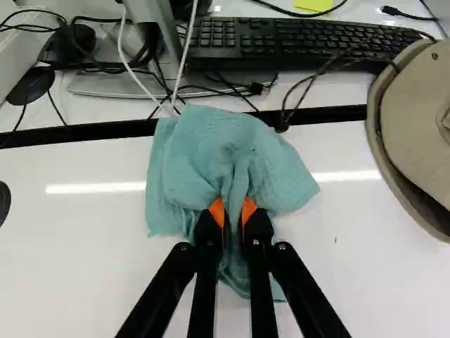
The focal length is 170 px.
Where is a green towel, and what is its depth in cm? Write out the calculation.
Pixel: (191, 165)
Edge pixels: (185, 236), (261, 121)
Apparent span = sqrt((261 - 185)^2 + (236 - 121)^2) = 138 px
Actual span: about 14.9 cm
Distance = focal length * actual span / apparent span = 170 * 14.9 / 138 = 18.4 cm
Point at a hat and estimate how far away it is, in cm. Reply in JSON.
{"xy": [408, 103], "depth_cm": 23.9}
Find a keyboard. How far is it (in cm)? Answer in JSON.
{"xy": [226, 44], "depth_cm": 25.4}
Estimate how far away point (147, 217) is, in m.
0.191
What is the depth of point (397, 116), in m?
0.238
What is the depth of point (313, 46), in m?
0.259
